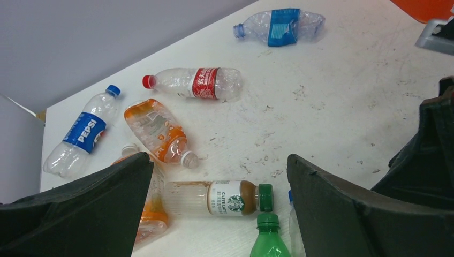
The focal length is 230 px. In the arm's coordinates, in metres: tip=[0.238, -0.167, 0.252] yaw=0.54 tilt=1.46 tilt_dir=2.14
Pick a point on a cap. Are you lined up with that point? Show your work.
Cap: pixel (265, 187)
Where the gripper would land, going straight down: (258, 221)
Gap right in the picture ≈ 0.014 m
Gap up in the picture ≈ 0.046 m
Picture right, in the arm's axes = (cos(yaw), sin(yaw)) = (cos(0.54), sin(0.54)) = (0.858, 0.514)
Picture up, in the arm's axes = (-sin(yaw), cos(yaw)) = (-0.514, 0.858)
Move = gap right * picture right + gap up * picture up = 0.014 * (0.858, 0.514) + 0.046 * (-0.514, 0.858) = (-0.012, 0.047) m
New position = tip + move = (0.238, -0.167) + (-0.012, 0.047) = (0.226, -0.120) m
Distance to move = sqrt((-0.012)^2 + 0.047^2) = 0.049 m
Lined up (within 0.02 m)? 0.049 >= 0.02, so no
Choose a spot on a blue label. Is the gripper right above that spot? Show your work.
Blue label: pixel (82, 136)
Where the gripper would land, going straight down: (258, 221)
Gap right in the picture ≈ -0.357 m
Gap up in the picture ≈ 0.182 m
Picture right, in the arm's axes = (cos(yaw), sin(yaw)) = (cos(0.54), sin(0.54)) = (0.858, 0.514)
Picture up, in the arm's axes = (-sin(yaw), cos(yaw)) = (-0.514, 0.858)
Move = gap right * picture right + gap up * picture up = -0.357 * (0.858, 0.514) + 0.182 * (-0.514, 0.858) = (-0.400, -0.027) m
New position = tip + move = (0.238, -0.167) + (-0.400, -0.027) = (-0.162, -0.194) m
Distance to move = sqrt((-0.400)^2 + (-0.027)^2) = 0.401 m
Lined up (within 0.02 m)? 0.401 >= 0.02, so no
